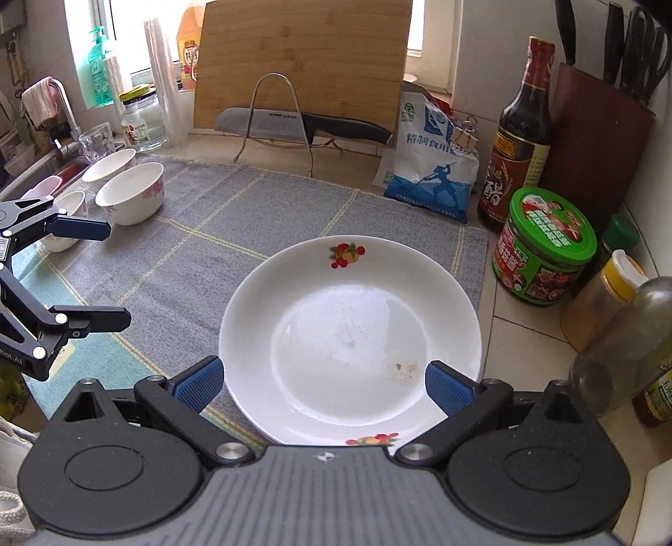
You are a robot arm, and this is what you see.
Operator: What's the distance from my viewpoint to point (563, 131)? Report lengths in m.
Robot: 0.230 meters
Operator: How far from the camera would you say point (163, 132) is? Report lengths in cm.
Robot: 55.6 centimeters
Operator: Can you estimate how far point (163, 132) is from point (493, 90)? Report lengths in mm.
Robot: 631 millimeters
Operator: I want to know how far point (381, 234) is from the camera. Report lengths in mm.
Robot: 341 millimeters
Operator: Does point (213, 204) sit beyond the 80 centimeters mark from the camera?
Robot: no
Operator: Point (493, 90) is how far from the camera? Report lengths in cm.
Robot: 31.6 centimeters
